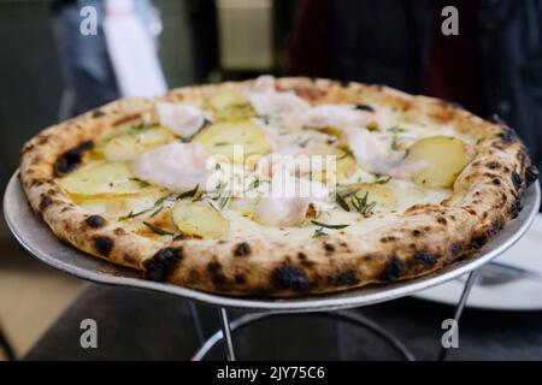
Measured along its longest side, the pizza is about 11.3 inches.
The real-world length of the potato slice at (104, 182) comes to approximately 2.2 inches.
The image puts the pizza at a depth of 19.0 inches.
